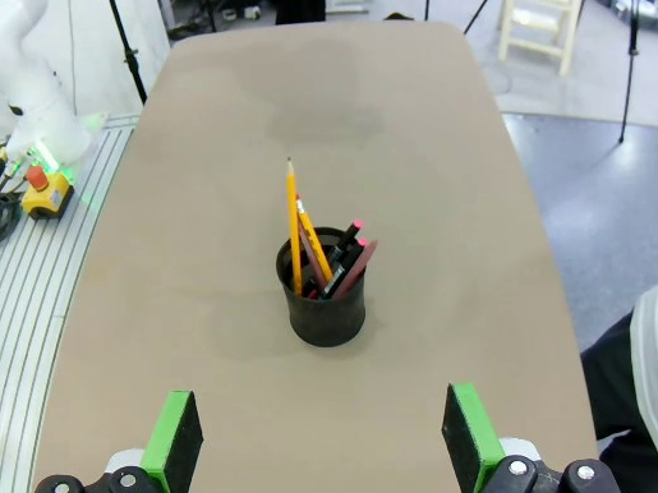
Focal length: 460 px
> Tell me how far into the scene the spot at (286, 206) sits, measured from the camera. Use m.
0.598
> Tell me how far into the scene the spot at (461, 321) sits, measured from the camera. Use m.
0.487
> Tell me how far into the scene the spot at (452, 56) sits, measured from the camera. Use m.
0.803
> Tell me how far into the scene the spot at (569, 234) sits, measured from the camera. Use m.
1.719
